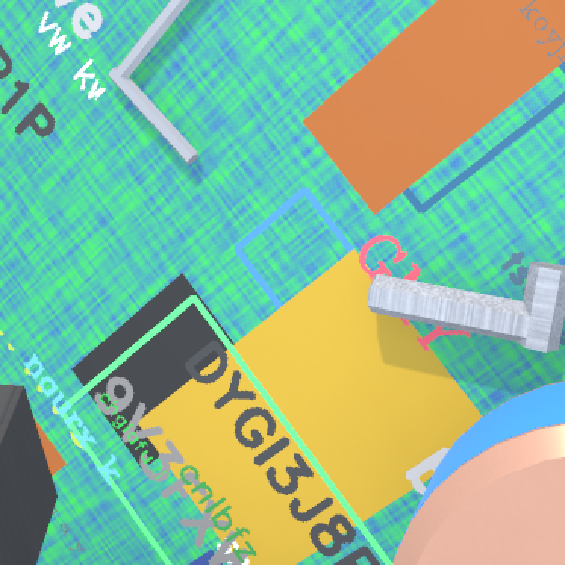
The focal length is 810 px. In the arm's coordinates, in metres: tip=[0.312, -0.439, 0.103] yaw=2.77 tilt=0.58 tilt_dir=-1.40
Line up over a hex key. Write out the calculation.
Hex key: at (483, 309)
Where the gripper would land: (472, 328)
Offset right in the image ≈ 0.002 m
Offset up in the image ≈ 0.005 m
Image right, in the arm's axes = (cos(yaw), sin(yaw)) = (cos(2.77), sin(2.77)) = (-0.932, 0.363)
Image up, in the arm's axes = (-sin(yaw), cos(yaw)) = (-0.363, -0.932)
Move = offset right × image right + offset up × image up = 0.002 × (-0.932, 0.363) + 0.005 × (-0.363, -0.932) = (-0.004, -0.004) m
Target = tip + move = (0.312, -0.439) + (-0.004, -0.004) = (0.308, -0.443) m
Distance to move = √((-0.004)² + (-0.004)²) = 0.006 m
Lined up to begin with (within 0.02 m)? 0.006 < 0.02, so yes
